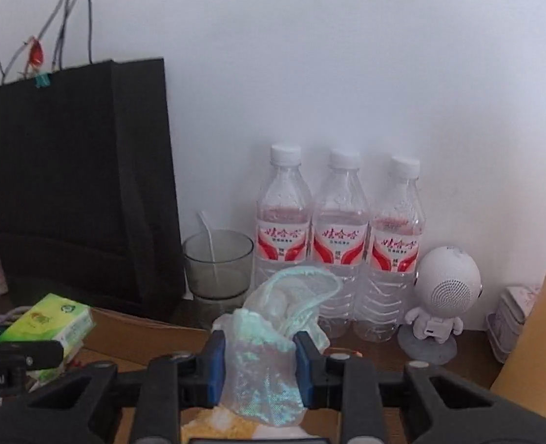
The additional distance from the camera to the white robot-shaped speaker near x=449, y=287, beyond the spot at pixel x=201, y=394, is 0.275 metres.
Looking at the spot at pixel x=482, y=301 and the spot at pixel x=441, y=135, the camera sits closer to the spot at pixel x=441, y=135.
Weighing the spot at pixel x=430, y=389 against the spot at pixel x=278, y=133 for camera distance, the nearer is the spot at pixel x=430, y=389.
Measured from the camera, the spot at pixel x=157, y=147 is 0.393 metres away.
The camera depth at the spot at pixel x=25, y=60 is 0.361 metres.
